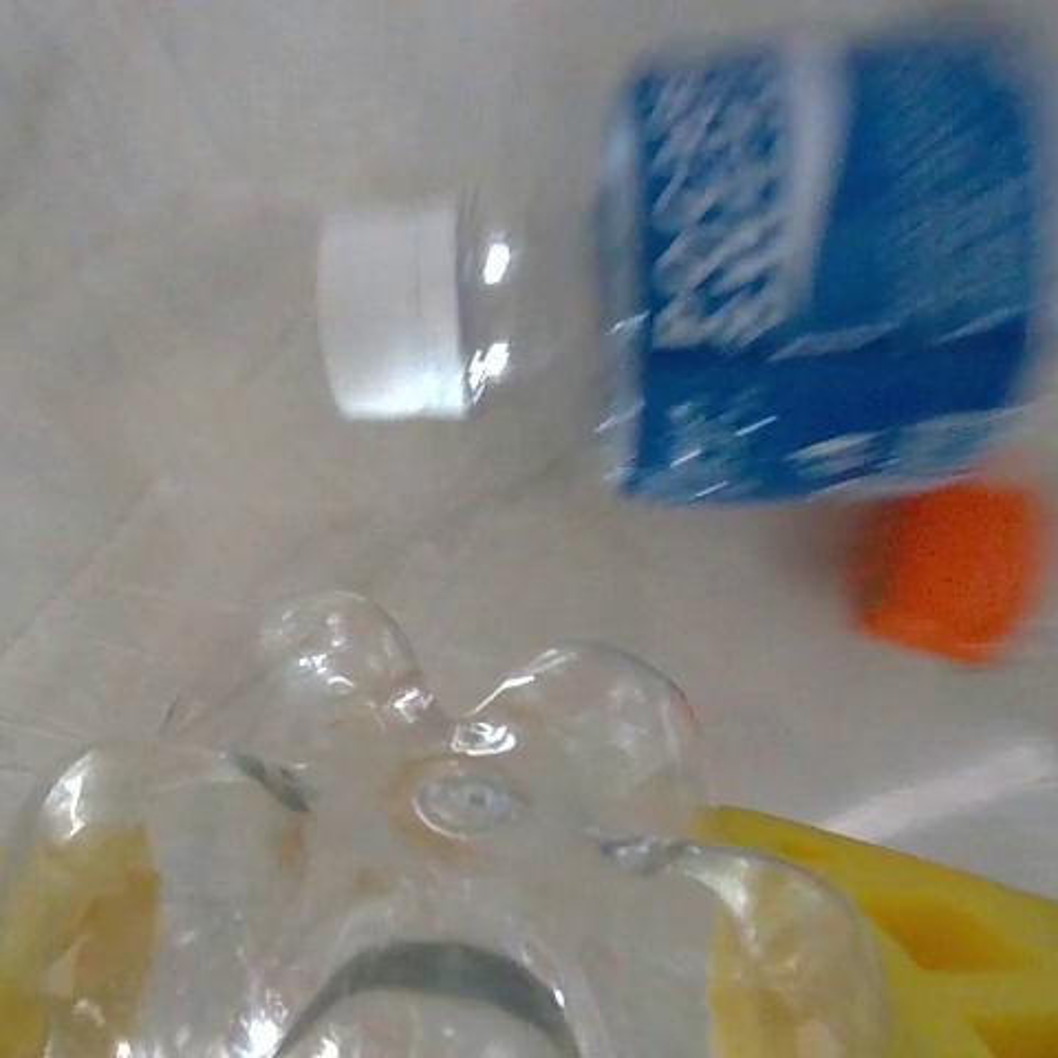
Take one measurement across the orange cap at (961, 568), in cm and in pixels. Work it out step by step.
True size ≈ 3.5 cm
Opposite edges: (849, 542), (1042, 587)
Size in pixels = √((1042 - 849)² + (587 - 542)²) = 198 px
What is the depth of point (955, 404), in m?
0.104
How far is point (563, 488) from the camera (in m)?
0.168
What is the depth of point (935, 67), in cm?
10.2
